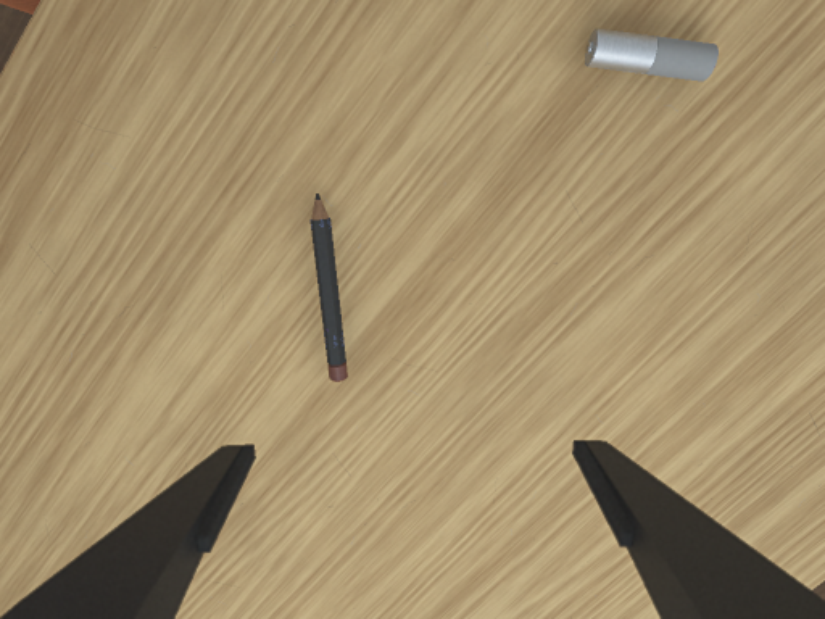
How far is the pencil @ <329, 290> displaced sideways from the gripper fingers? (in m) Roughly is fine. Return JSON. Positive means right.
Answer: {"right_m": -0.04}
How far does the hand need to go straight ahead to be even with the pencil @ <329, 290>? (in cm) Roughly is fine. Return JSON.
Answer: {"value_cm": 13}
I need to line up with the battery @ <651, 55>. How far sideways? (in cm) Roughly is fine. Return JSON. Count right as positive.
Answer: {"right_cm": 10}
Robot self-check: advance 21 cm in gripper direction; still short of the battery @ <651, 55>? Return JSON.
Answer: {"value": false}
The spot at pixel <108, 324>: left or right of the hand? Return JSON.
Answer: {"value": "left"}
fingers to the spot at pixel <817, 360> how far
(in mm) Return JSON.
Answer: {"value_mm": 251}
